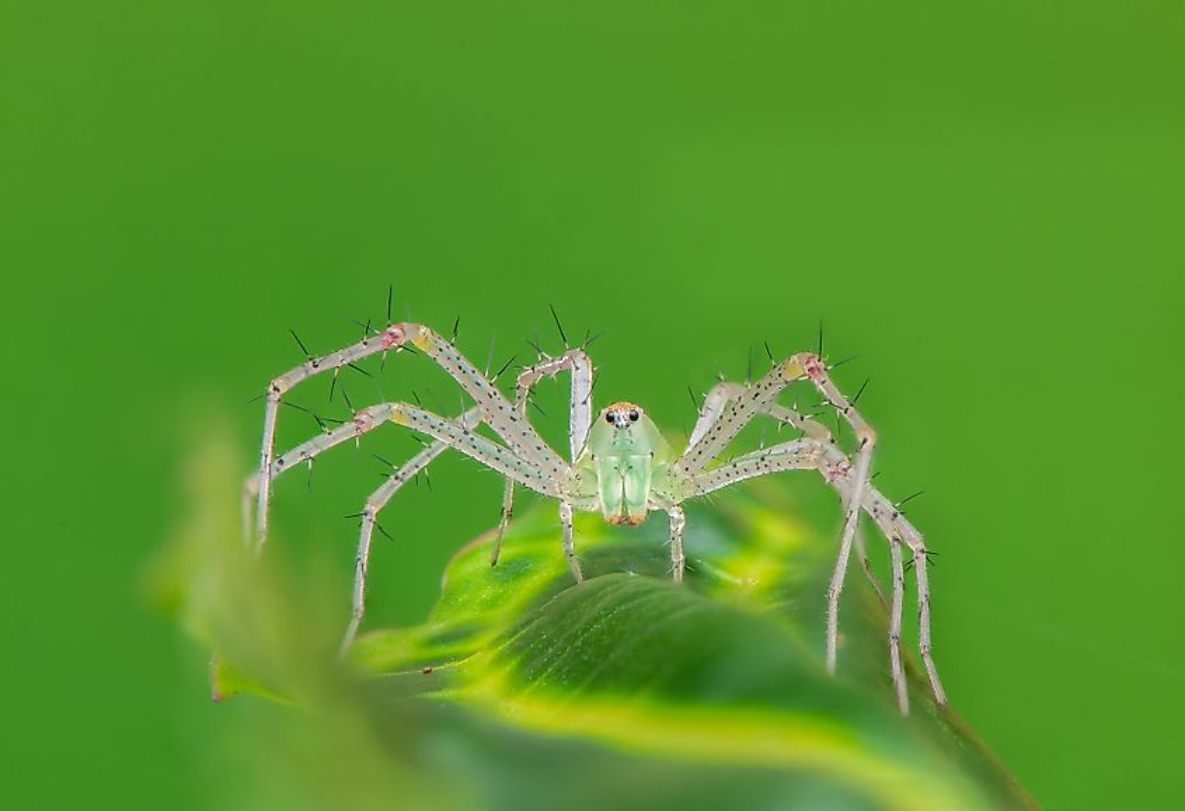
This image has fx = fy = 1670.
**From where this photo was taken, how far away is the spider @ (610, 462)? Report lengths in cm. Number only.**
5.3

